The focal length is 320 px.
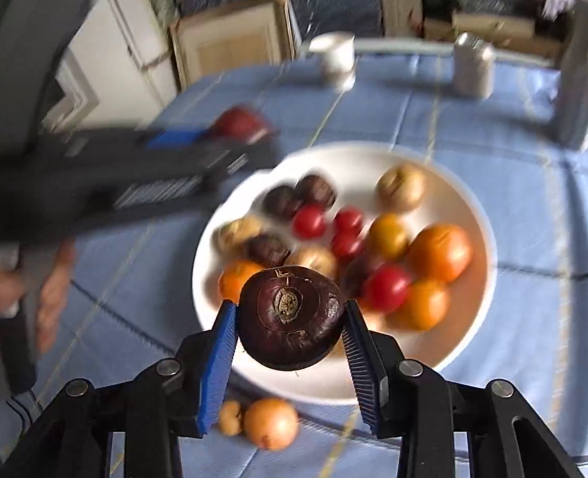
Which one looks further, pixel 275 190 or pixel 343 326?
pixel 275 190

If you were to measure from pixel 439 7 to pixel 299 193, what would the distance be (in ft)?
4.53

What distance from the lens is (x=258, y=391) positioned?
0.759 feet

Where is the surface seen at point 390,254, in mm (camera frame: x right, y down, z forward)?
(77, 12, 242)

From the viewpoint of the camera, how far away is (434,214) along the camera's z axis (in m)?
0.28

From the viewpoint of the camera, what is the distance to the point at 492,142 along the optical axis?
0.33 meters

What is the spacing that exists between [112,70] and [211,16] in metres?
0.53

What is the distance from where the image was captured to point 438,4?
1011 millimetres

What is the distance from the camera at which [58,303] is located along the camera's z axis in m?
0.12

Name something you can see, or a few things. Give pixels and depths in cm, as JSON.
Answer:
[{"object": "dark purple fruit", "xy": [292, 315], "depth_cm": 11.4}]

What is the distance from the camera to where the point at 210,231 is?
0.983 feet

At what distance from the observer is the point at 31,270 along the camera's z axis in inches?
3.17

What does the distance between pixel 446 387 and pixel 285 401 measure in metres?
0.18

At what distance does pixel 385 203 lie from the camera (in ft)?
0.91

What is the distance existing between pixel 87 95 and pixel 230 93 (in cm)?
102.6

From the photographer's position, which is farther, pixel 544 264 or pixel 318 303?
pixel 544 264

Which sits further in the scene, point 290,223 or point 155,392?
point 290,223

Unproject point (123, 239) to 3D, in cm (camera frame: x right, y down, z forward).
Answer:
(-23.3, 0.3, 38.8)
